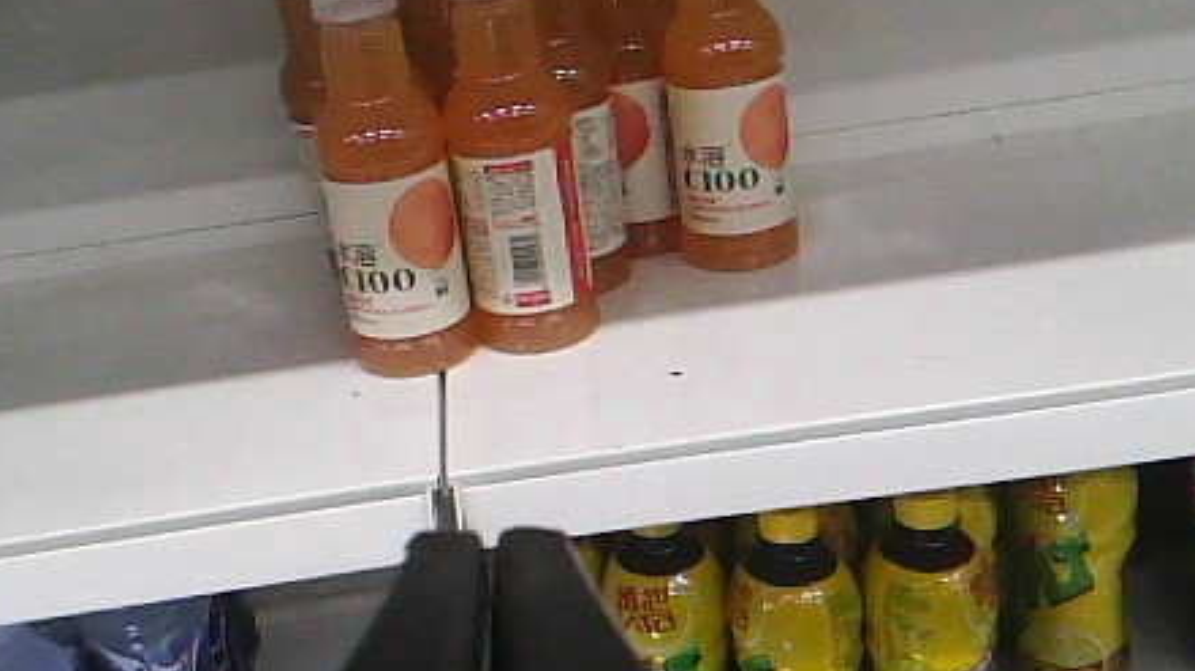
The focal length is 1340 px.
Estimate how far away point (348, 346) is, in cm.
71.6
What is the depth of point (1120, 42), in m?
0.854
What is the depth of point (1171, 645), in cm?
83.4
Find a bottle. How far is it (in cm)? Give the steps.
Position in the image: (506, 115)
Endpoints: (452, 157), (570, 141)
Span in pixels = sqrt((570 - 452)^2 + (157 - 141)^2) = 119 px
Real span: about 5.7 cm
Depth = focal length * real span / span in pixels = 1340 * 5.7 / 119 = 64.2 cm
